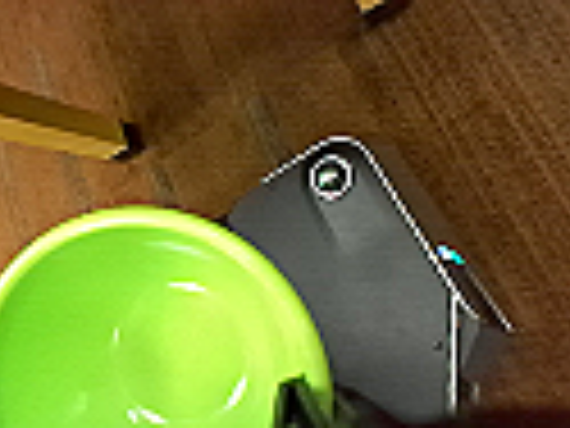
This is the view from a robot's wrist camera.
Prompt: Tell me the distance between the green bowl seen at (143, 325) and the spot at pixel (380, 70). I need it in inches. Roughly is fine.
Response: The distance is about 29 inches.

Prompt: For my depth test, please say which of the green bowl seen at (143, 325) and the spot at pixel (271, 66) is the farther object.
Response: Looks like the spot at pixel (271, 66).

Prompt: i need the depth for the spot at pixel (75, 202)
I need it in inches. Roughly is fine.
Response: That's 46 inches.

